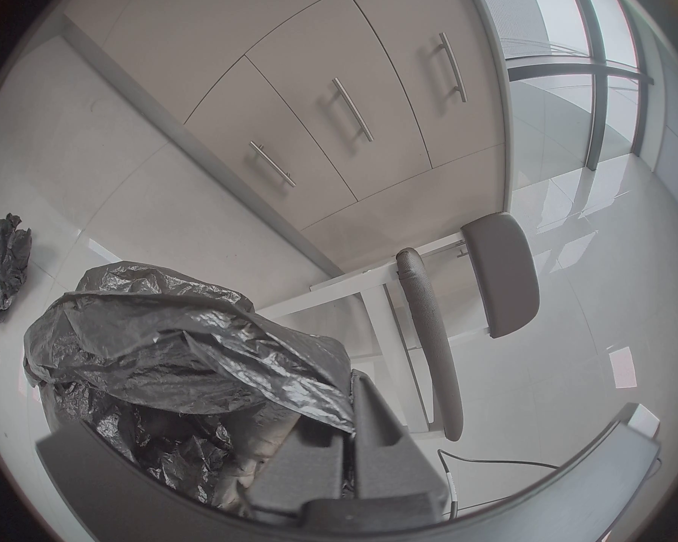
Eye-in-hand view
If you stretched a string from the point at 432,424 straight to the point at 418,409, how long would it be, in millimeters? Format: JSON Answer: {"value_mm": 68}
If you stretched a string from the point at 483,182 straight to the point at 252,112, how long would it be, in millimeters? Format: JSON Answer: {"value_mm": 627}
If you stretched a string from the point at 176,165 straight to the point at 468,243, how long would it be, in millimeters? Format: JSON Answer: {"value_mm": 878}
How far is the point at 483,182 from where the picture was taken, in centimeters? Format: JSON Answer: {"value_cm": 45.6}
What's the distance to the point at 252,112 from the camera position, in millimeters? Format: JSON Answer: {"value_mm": 329}
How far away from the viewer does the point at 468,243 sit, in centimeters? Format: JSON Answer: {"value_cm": 52.8}
